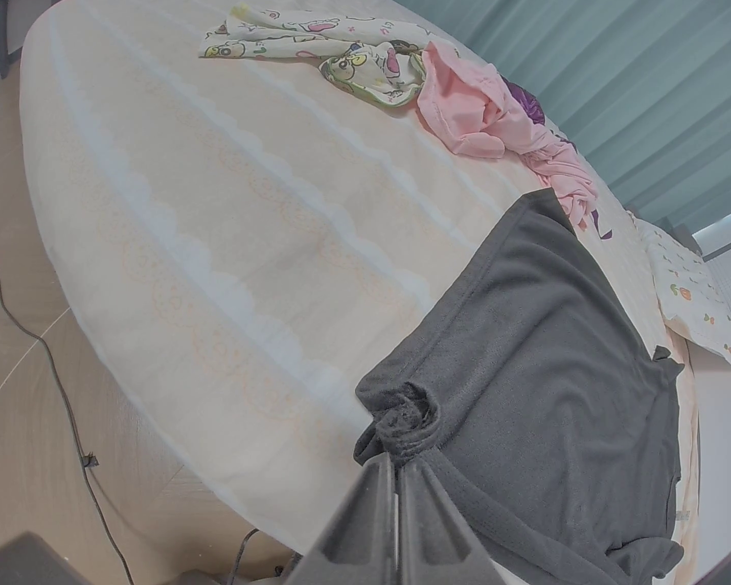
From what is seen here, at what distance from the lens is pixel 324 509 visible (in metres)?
0.091

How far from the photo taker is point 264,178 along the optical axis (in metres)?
0.151

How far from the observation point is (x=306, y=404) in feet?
0.350

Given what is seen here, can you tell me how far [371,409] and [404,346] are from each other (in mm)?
37

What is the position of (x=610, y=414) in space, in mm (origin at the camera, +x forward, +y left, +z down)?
(182, -247, 118)

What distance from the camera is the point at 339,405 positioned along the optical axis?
11.1 cm

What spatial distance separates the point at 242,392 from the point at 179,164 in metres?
0.132

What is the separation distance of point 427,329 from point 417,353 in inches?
0.69

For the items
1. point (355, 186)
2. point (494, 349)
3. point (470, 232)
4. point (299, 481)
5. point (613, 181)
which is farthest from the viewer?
point (613, 181)

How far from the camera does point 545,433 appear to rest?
0.141 metres

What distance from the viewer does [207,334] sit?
0.104 m

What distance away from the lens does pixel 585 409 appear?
169mm

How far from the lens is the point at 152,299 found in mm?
101

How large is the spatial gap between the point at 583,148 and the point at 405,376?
1679mm

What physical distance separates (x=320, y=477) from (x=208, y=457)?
4.9 centimetres

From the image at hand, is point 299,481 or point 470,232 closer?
point 299,481

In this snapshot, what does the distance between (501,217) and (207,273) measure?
0.244 m

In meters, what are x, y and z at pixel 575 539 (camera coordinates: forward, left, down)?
(0.105, -0.150, 0.177)

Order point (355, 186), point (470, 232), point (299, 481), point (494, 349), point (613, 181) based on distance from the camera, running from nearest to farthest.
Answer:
point (299, 481), point (494, 349), point (355, 186), point (470, 232), point (613, 181)

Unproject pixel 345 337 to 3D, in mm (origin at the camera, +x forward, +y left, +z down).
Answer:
(126, 10, 21)

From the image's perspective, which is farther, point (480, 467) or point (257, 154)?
point (257, 154)

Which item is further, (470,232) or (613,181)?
(613,181)

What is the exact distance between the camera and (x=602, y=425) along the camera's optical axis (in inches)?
6.74
